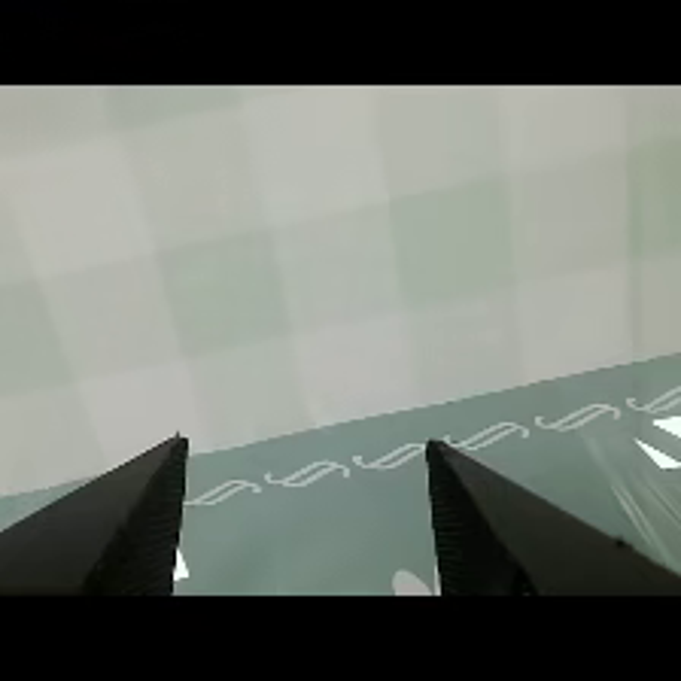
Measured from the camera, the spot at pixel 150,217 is twenty-four centimetres away.
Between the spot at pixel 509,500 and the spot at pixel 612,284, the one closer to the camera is the spot at pixel 509,500.
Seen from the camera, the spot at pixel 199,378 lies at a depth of twenty-six centimetres.
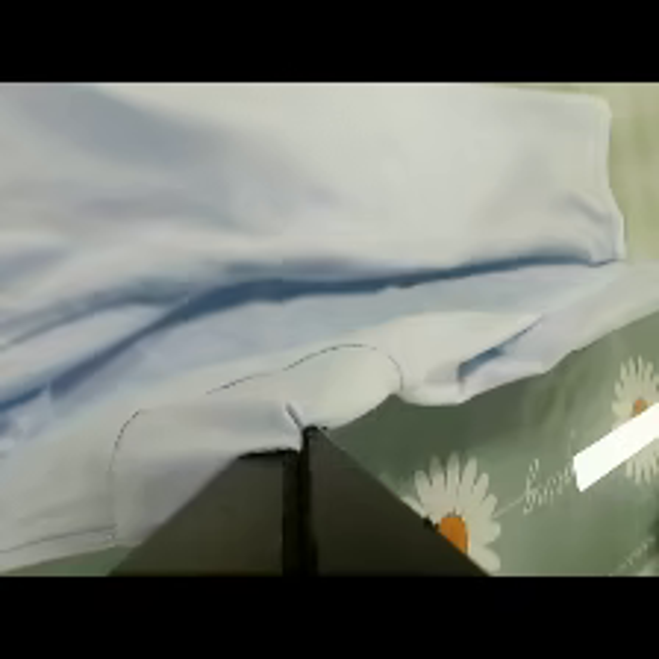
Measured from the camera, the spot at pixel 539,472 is fifty-six centimetres away.
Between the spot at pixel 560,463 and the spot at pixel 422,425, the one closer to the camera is the spot at pixel 422,425.
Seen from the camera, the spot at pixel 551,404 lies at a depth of fifty-seven centimetres.
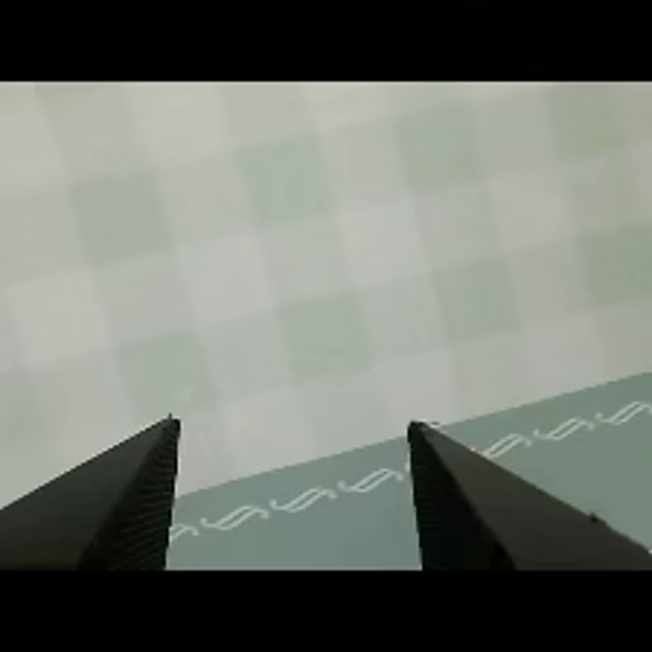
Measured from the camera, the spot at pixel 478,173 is thirty-four centimetres away.
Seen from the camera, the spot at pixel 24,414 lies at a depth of thirty-two centimetres.
